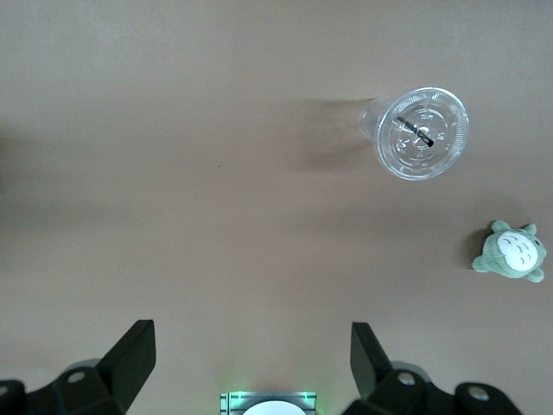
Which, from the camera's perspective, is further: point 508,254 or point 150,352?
point 508,254

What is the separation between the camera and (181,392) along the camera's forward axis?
26.00 inches

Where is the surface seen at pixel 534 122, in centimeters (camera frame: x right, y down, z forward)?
(38.5, -13.0, 49.9)

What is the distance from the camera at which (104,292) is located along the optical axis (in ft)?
1.856

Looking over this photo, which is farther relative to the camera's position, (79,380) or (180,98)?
(180,98)

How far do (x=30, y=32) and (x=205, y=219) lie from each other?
329mm

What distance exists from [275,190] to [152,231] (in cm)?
20.5

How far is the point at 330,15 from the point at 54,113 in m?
0.397

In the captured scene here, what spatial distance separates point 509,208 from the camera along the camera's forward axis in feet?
1.800

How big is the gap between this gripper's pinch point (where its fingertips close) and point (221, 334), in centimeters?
48.7

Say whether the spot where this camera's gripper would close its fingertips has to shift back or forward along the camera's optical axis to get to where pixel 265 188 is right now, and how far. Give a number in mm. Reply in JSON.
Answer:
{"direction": "forward", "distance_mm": 349}

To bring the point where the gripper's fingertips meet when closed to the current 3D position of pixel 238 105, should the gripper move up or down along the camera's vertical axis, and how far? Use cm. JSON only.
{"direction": "up", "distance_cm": 20.4}

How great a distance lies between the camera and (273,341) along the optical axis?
624mm

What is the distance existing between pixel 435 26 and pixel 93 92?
0.470 metres

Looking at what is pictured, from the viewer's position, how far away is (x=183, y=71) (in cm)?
44.7

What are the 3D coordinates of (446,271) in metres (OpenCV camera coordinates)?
(0.296, 0.111, 0.587)

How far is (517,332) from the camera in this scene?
25.49 inches

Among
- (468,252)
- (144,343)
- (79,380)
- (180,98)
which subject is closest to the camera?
(79,380)

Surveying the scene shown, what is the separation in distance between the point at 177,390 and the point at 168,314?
187mm

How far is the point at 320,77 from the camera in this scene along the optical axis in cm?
45.9

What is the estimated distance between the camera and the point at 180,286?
568 mm

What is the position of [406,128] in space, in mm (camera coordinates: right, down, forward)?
(135, -85, 352)

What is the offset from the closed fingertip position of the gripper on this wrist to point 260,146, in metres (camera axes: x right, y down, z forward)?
(-0.016, -0.151, 0.325)

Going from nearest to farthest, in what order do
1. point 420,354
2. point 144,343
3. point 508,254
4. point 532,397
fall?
point 144,343 → point 508,254 → point 420,354 → point 532,397

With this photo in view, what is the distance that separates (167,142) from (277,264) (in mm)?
260

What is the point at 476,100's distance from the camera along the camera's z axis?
1.582 ft

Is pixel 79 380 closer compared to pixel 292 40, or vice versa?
pixel 79 380
